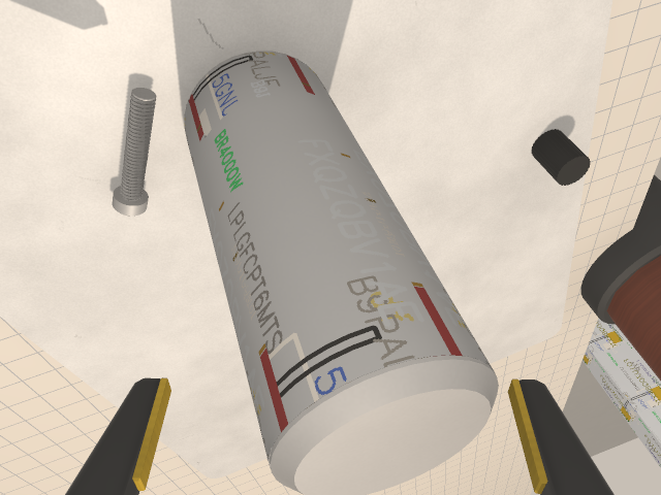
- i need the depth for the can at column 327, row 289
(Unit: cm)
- 11.9 cm.
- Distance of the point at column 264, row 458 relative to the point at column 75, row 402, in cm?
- 16.1 cm.
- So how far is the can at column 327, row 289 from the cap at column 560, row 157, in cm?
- 17.8 cm.
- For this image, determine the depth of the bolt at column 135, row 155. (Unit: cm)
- 19.5 cm.
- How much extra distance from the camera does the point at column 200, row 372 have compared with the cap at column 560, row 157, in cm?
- 6.0 cm.
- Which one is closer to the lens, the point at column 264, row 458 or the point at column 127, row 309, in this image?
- The point at column 127, row 309.
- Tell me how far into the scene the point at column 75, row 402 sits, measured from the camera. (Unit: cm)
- 30.1 cm.
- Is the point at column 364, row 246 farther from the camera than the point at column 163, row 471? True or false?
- False.
